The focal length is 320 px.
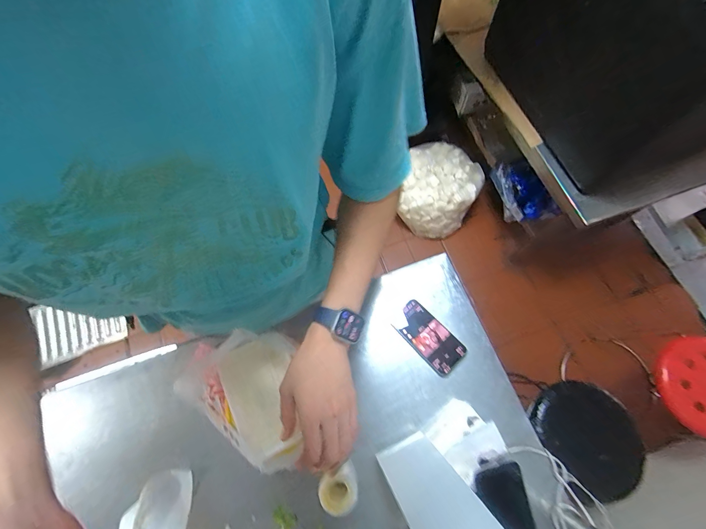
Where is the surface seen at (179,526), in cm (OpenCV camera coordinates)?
(-28.6, 43.1, 52.2)

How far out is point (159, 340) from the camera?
1.361 metres

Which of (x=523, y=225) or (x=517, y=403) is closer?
(x=517, y=403)

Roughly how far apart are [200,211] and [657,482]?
1.724m

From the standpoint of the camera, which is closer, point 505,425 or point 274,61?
point 274,61

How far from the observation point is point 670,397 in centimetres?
92.1

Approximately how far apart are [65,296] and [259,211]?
0.179 metres

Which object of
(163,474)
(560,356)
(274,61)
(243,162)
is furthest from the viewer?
(560,356)

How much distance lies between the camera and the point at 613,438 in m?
0.833

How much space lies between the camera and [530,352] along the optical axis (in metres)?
1.416

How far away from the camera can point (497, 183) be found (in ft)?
4.517

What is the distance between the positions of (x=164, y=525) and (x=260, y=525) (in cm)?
16.2

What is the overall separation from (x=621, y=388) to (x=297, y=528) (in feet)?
4.715

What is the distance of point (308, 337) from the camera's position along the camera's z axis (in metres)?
0.379

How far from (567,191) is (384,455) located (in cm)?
97.0

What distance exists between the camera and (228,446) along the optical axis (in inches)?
22.41

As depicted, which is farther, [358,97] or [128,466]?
[128,466]

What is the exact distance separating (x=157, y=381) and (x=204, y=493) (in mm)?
215

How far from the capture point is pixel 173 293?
1.056 ft

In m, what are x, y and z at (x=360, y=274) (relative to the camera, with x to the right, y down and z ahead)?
(0.010, 0.012, 0.399)

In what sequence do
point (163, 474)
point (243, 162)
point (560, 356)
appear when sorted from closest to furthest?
1. point (243, 162)
2. point (163, 474)
3. point (560, 356)

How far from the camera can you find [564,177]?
1000 millimetres

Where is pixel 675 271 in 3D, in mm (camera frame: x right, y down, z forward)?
(1590, 36, 1562)
